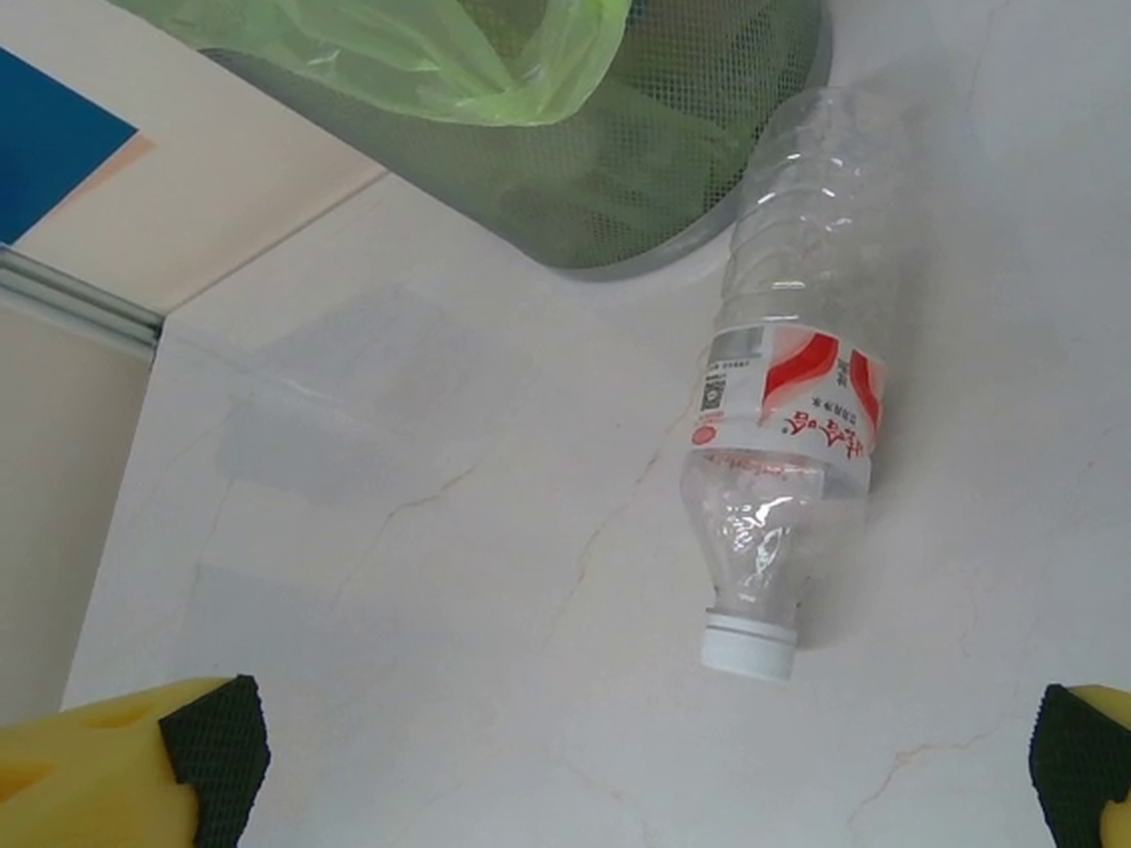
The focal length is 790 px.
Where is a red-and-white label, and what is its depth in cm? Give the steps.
Position in the image: (787, 387)
Edge pixels: (706, 377), (879, 414)
Size in the image = sqrt((879 - 706)**2 + (414 - 377)**2) = 177 px
Actual size ~ 6.3 cm
Distance from the camera = focal length * actual size / size in the image = 790 * 6.3 / 177 = 28.1 cm
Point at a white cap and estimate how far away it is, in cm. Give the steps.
Position in the image: (746, 648)
Edge pixels: (705, 639), (794, 656)
Size in the image = sqrt((794 - 705)**2 + (656 - 639)**2) = 91 px
Actual size ~ 3.0 cm
Distance from the camera = focal length * actual size / size in the image = 790 * 3.0 / 91 = 26.0 cm
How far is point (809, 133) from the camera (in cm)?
30.4
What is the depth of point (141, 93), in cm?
58.3
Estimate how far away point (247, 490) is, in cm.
58.2
